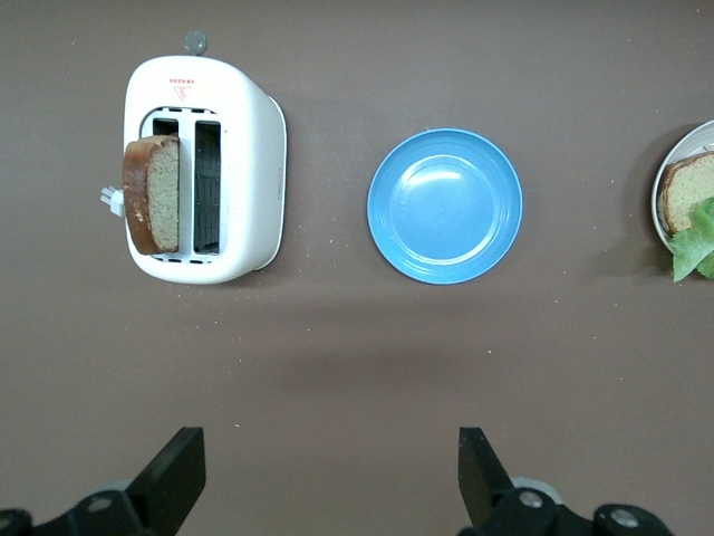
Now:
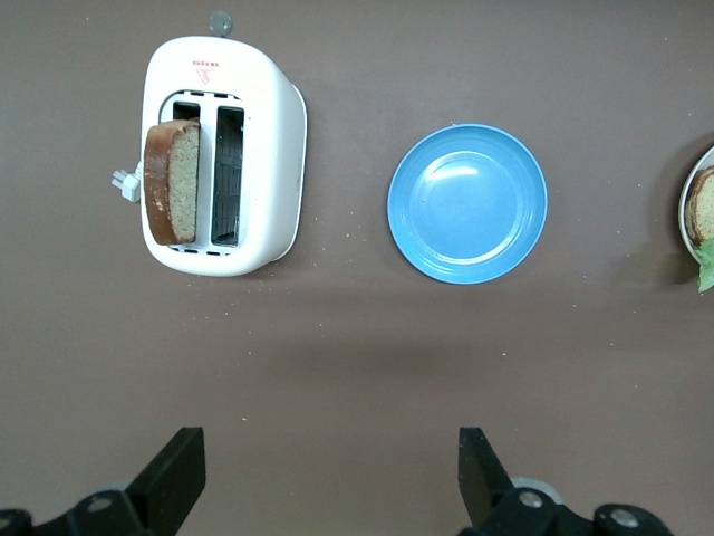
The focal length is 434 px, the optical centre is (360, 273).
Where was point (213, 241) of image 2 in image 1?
[196, 250]
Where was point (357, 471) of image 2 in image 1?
[350, 474]
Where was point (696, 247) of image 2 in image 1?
[670, 239]
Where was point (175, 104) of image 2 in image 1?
[155, 120]
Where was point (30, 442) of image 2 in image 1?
[28, 457]
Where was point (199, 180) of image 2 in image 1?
[180, 192]
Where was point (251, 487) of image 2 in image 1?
[247, 493]
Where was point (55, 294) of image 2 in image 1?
[49, 309]
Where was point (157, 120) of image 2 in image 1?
[138, 135]
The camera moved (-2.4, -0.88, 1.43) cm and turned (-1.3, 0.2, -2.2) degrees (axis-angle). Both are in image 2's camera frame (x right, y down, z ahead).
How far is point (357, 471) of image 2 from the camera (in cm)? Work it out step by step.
Same point in image 1: (350, 474)
Lens distortion: small
Without the rotation = (350, 474) rotated by (1.3, -0.2, 2.2) degrees = (341, 462)
Disparity in x = 341 - 357 = -16 px
Pixels from centre = 341 - 360 = -19 px
Depth = (focal length * move right - pixels from centre * move ahead) / disparity = (434 * (-2.4) - (-19) * 1.43) / (-16) = (-1041.6 - (-27.17)) / (-16) = -1014.43 / (-16) = 63.4 cm
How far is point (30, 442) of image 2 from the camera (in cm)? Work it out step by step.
Same point in image 1: (28, 457)
Lens distortion: small
Without the rotation = (28, 457) rotated by (1.3, -0.2, 2.2) degrees = (22, 433)
Disparity in y = 433 - 442 = -9 px, too small to triangulate
Depth by eye: about 63.9 cm
